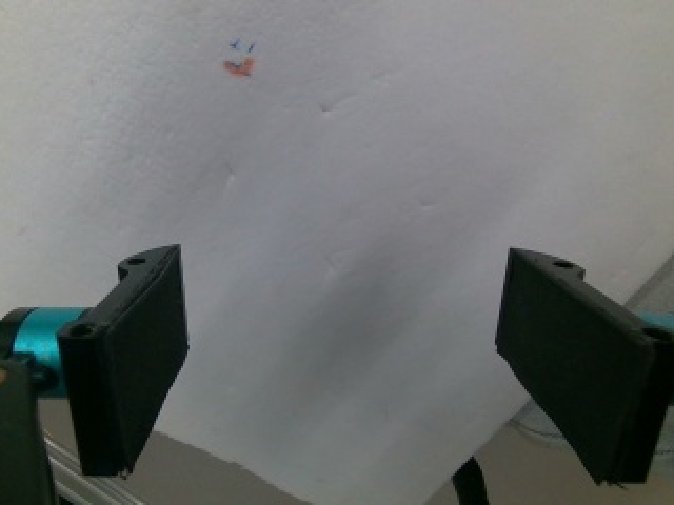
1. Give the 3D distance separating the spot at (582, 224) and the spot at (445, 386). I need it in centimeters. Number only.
6.6
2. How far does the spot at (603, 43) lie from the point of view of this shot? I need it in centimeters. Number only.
13.1
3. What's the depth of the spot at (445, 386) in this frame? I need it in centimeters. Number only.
15.6
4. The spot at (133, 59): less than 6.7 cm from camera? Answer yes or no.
No
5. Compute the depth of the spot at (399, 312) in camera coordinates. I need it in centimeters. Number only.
15.0
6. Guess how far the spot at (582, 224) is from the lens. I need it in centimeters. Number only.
14.3
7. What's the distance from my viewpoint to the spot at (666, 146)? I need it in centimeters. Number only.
13.8
